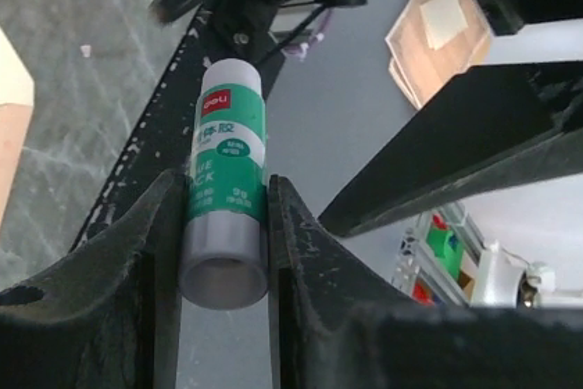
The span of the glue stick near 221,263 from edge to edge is 1.6 cm.
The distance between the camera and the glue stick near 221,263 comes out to 12.0 cm.
